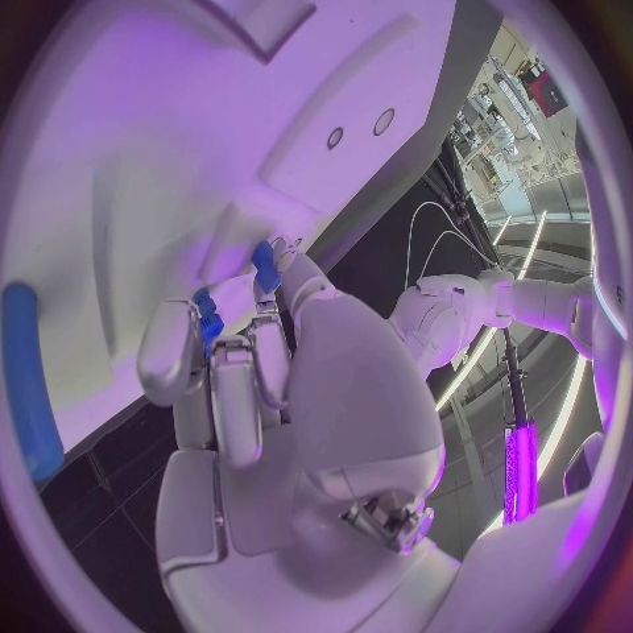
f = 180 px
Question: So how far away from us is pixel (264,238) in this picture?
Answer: Seen from the camera, pixel (264,238) lies at a depth of 0.129 metres.

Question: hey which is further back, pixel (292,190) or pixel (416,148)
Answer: From the camera's viewpoint, the farther of pixel (292,190) and pixel (416,148) is pixel (416,148).

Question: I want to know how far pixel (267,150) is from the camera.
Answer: The distance between the lens and pixel (267,150) is 0.070 metres.

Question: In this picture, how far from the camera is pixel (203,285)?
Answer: Pixel (203,285) has a depth from the camera of 0.121 metres.

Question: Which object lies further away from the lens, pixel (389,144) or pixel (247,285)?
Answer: Between pixel (389,144) and pixel (247,285), the object deeper in the scene is pixel (247,285).

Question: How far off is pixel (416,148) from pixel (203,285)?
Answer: The Euclidean distance from pixel (203,285) to pixel (416,148) measures 0.354 metres.

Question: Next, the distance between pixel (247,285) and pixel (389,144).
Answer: The Euclidean distance from pixel (247,285) to pixel (389,144) measures 0.191 metres.

